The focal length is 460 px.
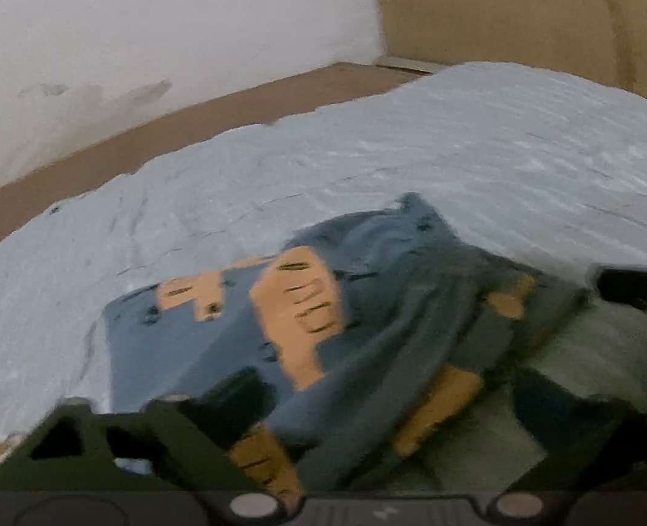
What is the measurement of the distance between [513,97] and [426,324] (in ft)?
1.619

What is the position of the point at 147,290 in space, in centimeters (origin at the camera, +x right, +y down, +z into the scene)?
(-11.0, 1.7, 26.8)

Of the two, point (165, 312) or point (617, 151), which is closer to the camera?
point (165, 312)

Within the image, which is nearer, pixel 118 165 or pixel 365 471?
pixel 365 471

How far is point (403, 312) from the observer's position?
0.194 meters

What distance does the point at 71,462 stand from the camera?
0.068 m

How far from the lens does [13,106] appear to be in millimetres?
1110

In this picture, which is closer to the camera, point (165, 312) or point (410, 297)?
point (410, 297)

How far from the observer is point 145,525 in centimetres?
5.2

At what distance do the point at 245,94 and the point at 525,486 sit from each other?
135.6cm

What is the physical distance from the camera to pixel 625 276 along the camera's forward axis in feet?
0.550

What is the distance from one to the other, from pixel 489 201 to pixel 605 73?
2.048 ft

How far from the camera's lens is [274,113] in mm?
999

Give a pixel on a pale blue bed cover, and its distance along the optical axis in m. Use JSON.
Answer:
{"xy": [445, 160], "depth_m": 0.429}

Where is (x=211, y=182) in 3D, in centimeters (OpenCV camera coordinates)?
(-12.8, -9.0, 49.6)

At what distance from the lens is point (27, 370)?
288 mm

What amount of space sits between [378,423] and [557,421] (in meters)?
0.072

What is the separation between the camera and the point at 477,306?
0.650ft

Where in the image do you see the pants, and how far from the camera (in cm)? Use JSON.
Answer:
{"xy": [359, 318], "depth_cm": 20.1}
